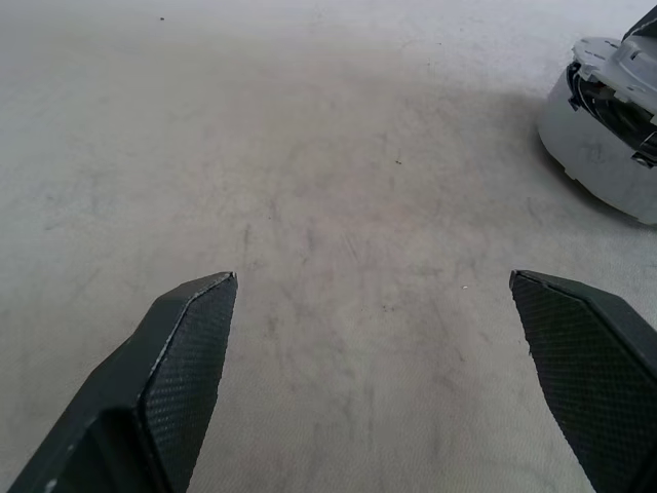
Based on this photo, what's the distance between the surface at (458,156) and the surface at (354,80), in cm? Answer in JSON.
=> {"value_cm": 7.0}
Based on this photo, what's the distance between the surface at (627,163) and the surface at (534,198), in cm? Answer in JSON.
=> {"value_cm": 3.4}
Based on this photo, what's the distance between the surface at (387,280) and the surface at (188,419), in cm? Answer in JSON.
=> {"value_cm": 7.8}
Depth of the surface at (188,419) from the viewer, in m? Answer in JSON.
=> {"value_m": 0.069}
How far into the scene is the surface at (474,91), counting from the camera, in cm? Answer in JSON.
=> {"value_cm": 20.7}
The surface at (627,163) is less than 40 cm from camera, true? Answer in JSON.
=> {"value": true}
